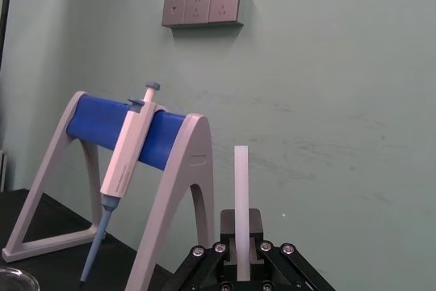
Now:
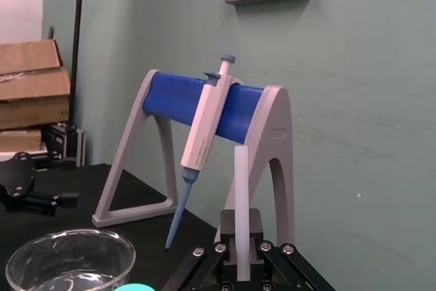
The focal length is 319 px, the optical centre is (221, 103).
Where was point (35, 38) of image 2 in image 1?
out of view
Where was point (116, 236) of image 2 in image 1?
[19, 273]
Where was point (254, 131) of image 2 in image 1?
[174, 158]
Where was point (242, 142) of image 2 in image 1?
[163, 169]
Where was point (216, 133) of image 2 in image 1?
[139, 159]
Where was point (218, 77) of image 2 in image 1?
[142, 104]
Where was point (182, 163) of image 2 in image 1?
[102, 190]
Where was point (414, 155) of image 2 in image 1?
[330, 176]
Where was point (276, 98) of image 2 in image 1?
[196, 126]
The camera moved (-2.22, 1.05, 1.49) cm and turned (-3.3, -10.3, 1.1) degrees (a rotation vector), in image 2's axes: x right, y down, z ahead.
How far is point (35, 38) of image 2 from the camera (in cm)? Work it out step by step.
Same point in image 1: out of view, so can't triangulate
Estimated depth ≈ 239.6 cm
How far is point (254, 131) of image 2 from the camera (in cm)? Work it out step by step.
Same point in image 1: (174, 158)
Lens distortion: small
Corrected for the turn = (174, 158) rotated by (3.3, 10.3, -1.1) degrees = (233, 139)
Parallax in x = 233 − 254 = -21 px
Pixels from centre = 233 − 221 = 12 px
Depth = (focal length × move right − pixels from centre × move ahead) ÷ parallax = (319 × (-2.22) − 12 × 1.49) ÷ (-21) = (-708.18 − 17.88) ÷ (-21) = -726.06 ÷ (-21) = 34.6 cm
